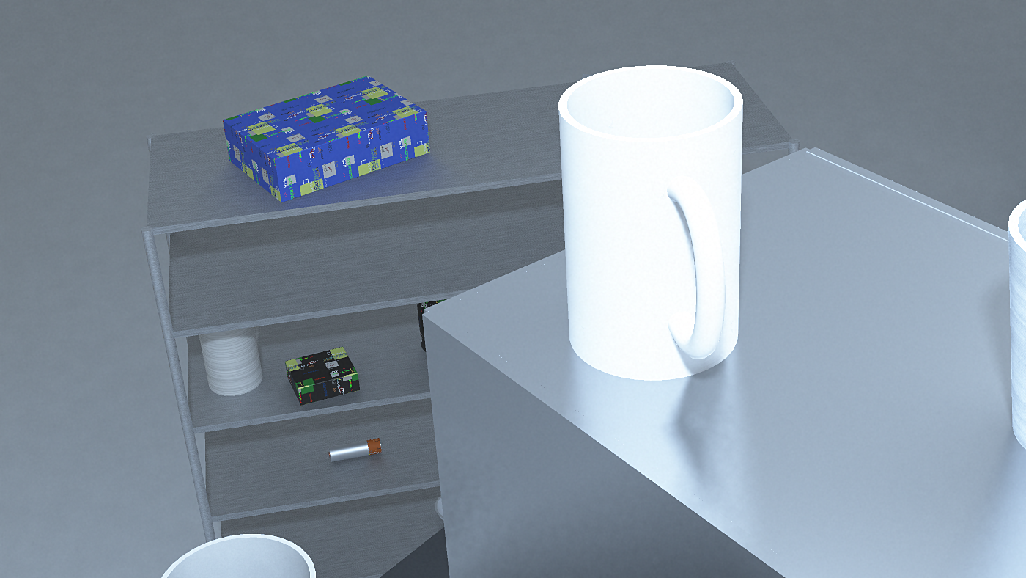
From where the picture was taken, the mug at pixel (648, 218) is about 0.547 m away.
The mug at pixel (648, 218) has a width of 0.065 m.
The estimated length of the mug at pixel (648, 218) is 0.120 m.
